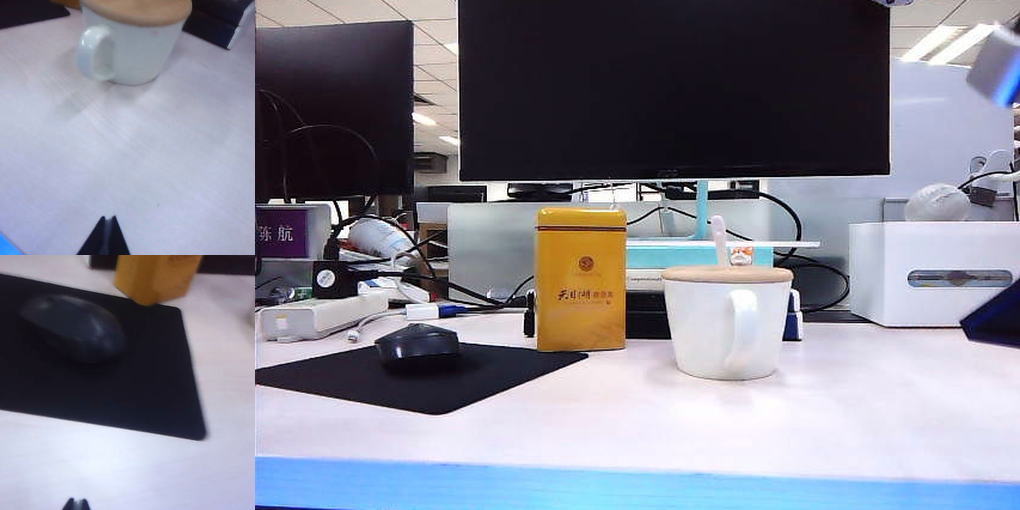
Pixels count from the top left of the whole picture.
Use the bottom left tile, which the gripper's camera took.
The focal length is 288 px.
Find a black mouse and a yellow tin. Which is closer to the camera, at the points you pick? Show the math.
Black mouse: pixel (75, 326), depth ≈ 23.0 cm
Yellow tin: pixel (161, 267), depth ≈ 30.0 cm
Compare the depths: 23.0 < 30.0
Closer to the camera: black mouse
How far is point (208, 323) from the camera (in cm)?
32.6
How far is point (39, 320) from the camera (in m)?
0.241
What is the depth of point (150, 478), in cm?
18.9
